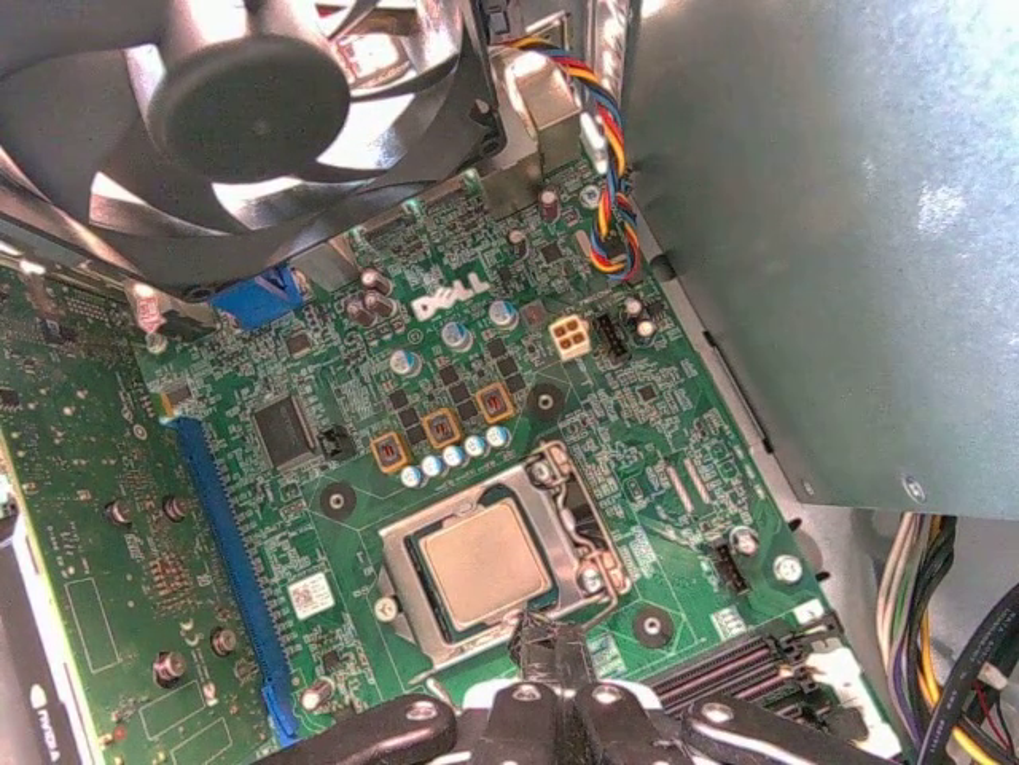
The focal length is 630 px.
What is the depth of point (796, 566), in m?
0.188
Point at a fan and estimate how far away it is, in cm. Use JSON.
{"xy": [217, 136], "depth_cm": 11.8}
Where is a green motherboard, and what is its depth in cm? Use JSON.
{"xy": [483, 431], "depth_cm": 20.5}
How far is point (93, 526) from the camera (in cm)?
15.6
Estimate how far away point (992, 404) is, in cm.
9.2
